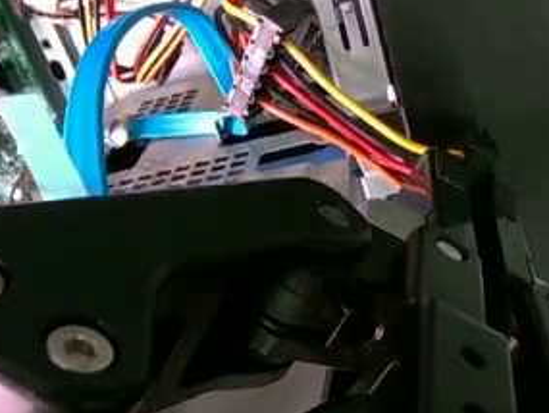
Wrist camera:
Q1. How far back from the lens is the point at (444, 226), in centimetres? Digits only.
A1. 12.4

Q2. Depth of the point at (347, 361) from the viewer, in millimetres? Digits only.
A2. 115

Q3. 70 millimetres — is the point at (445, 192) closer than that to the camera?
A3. no

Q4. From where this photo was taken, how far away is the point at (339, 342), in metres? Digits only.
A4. 0.116

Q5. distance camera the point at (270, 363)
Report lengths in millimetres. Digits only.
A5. 116

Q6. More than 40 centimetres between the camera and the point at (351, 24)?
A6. no

